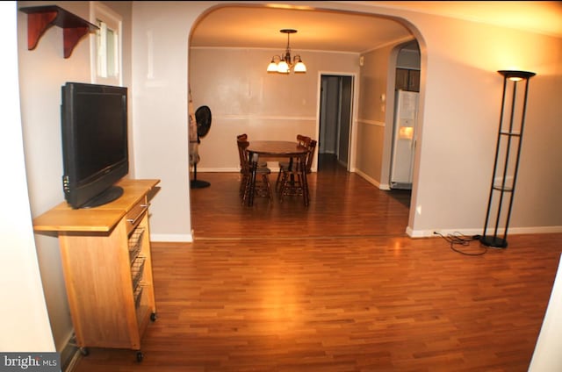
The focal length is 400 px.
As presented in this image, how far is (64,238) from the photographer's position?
1938 mm

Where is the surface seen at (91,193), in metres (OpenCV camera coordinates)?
(-0.91, 0.04, 1.95)

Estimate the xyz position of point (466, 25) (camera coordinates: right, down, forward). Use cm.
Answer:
(176, -153, 384)

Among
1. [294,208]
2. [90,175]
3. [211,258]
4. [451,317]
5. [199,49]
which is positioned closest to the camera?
[90,175]

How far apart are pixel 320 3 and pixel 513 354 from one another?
273 centimetres

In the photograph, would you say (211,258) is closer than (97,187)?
No

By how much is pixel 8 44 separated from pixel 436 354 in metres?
2.39

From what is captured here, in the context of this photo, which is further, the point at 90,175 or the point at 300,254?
the point at 300,254

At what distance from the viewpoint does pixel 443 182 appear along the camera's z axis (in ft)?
13.6

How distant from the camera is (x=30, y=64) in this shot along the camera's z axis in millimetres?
1771

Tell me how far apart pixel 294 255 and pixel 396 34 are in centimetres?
344

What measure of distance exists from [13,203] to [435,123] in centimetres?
366

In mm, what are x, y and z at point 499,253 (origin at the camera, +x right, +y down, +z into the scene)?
(2072, 646, 3844)

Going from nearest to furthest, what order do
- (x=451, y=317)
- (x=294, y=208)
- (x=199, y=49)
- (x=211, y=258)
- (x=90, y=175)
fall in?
(x=90, y=175), (x=451, y=317), (x=211, y=258), (x=294, y=208), (x=199, y=49)

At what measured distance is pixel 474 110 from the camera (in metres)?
4.03

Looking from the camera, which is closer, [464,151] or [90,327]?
[90,327]

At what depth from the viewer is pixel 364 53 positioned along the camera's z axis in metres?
7.24

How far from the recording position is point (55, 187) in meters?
2.05

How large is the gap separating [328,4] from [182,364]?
2.72 meters

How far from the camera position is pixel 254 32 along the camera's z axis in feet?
18.1

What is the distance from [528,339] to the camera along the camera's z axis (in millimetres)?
2426

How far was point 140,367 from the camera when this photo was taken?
205 cm

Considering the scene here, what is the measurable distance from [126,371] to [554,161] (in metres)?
4.56
